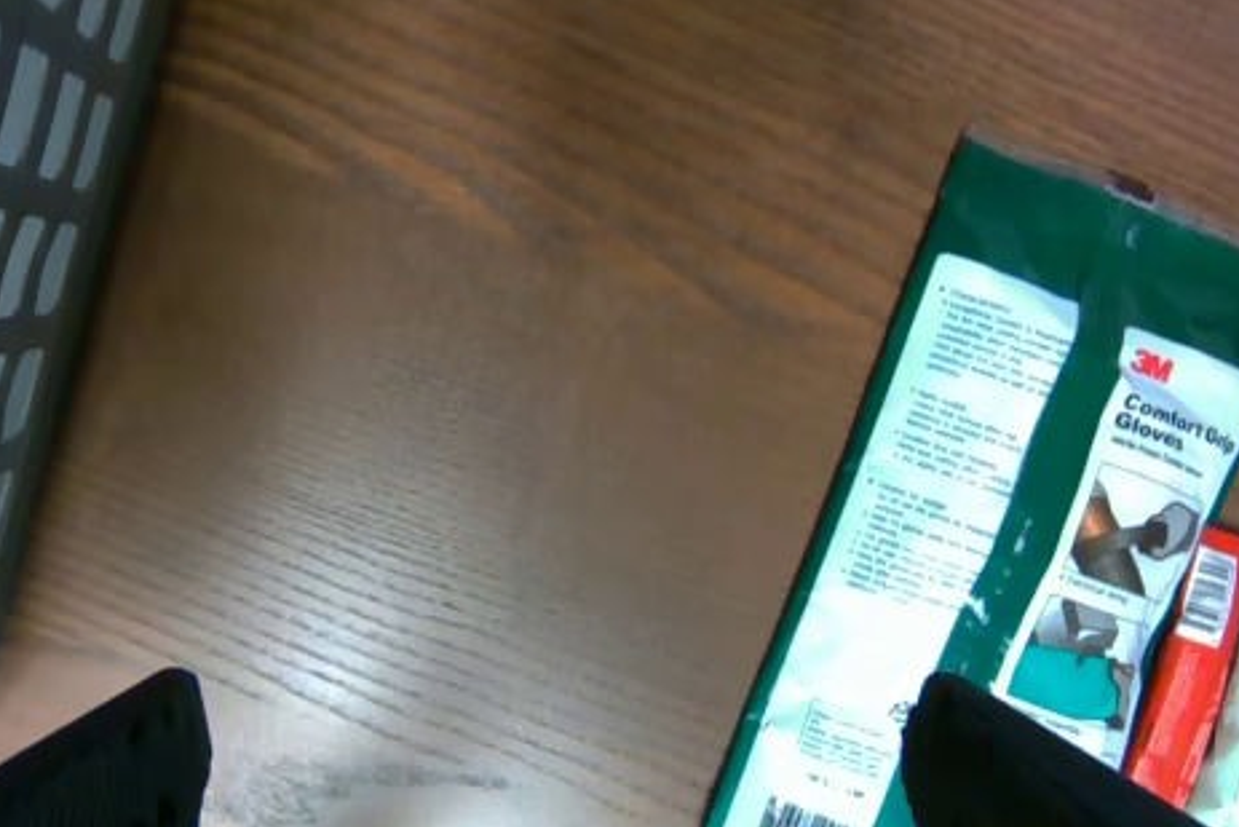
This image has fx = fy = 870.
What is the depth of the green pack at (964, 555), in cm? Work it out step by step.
Physical span ≈ 12.3 cm
Edge pixels: (825, 503), (1158, 628)
Span in the image = sqrt((1158 - 825)^2 + (628 - 503)^2) = 356 px
Distance = focal length * physical span / span in the image = 870 * 12.3 / 356 = 30.1 cm
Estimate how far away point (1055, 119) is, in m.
0.295
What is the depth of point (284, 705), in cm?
30.4
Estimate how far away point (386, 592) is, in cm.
30.1
